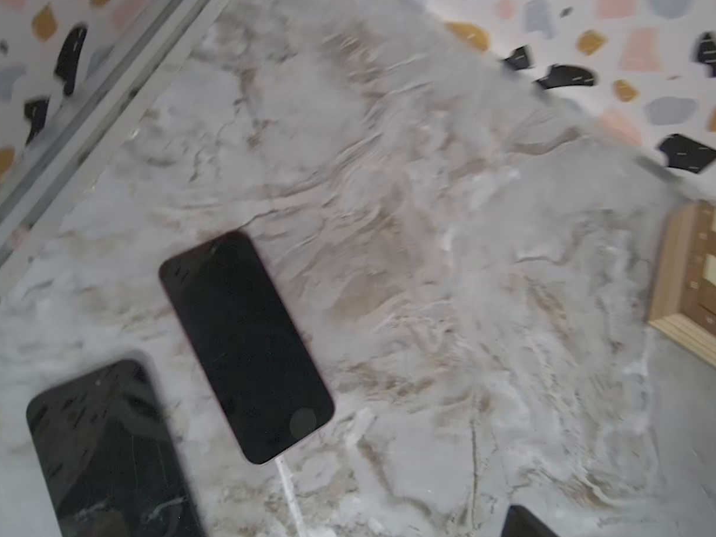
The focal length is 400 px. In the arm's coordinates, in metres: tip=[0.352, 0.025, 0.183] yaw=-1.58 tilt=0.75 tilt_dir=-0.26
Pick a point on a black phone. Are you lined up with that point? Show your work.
Black phone: pixel (272, 395)
Spot straight below the gripper: (256, 457)
Gap right in the image ≈ 0.011 m
Gap up in the image ≈ 0.036 m
Image right, in the arm's axes = (cos(yaw), sin(yaw)) = (cos(-1.58), sin(-1.58)) = (-0.009, -1.000)
Image up, in the arm's axes = (-sin(yaw), cos(yaw)) = (1.000, -0.009)
Move = gap right × image right + gap up × image up = 0.011 × (-0.009, -1.000) + 0.036 × (1.000, -0.009) = (0.036, -0.011) m
New position = tip + move = (0.352, 0.025) + (0.036, -0.011) = (0.388, 0.014) m
Length of the move = √(0.036² + (-0.011)²) = 0.038 m
Lined up (within 0.02 m)? 0.038 ≥ 0.02, so no
